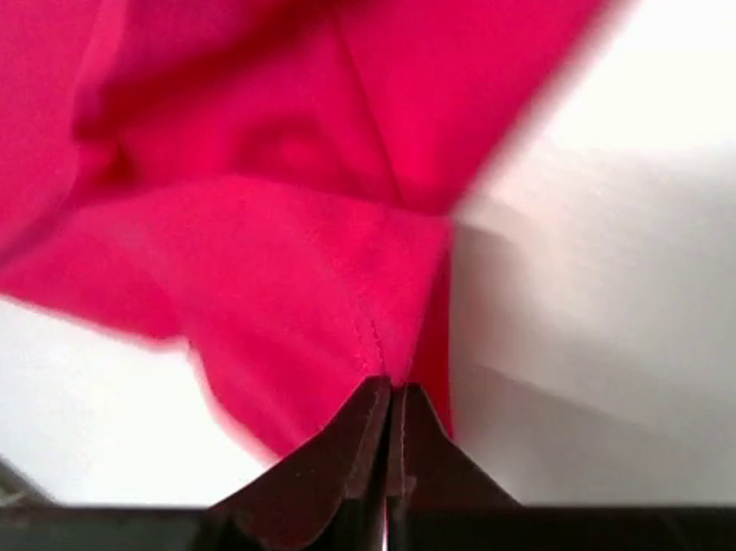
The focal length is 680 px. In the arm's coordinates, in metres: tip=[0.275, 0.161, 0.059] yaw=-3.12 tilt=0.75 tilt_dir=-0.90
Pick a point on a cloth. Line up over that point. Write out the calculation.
Cloth: pixel (204, 123)
Where the gripper would land: (478, 340)
Error right in the picture ≈ -0.087 m
Error up in the picture ≈ 0.056 m
Picture right, in the arm's axes = (cos(yaw), sin(yaw)) = (cos(-3.12), sin(-3.12)) = (-1.000, -0.022)
Picture up, in the arm's axes = (-sin(yaw), cos(yaw)) = (0.022, -1.000)
Move = error right · picture right + error up · picture up = -0.087 · (-1.000, -0.022) + 0.056 · (0.022, -1.000) = (0.088, -0.054) m
Target = tip + move = (0.275, 0.161) + (0.088, -0.054) = (0.363, 0.107) m
Length of the move = √(0.088² + (-0.054)²) = 0.103 m
Lined up before the move (within 0.02 m)? 0.103 ≥ 0.02, so no
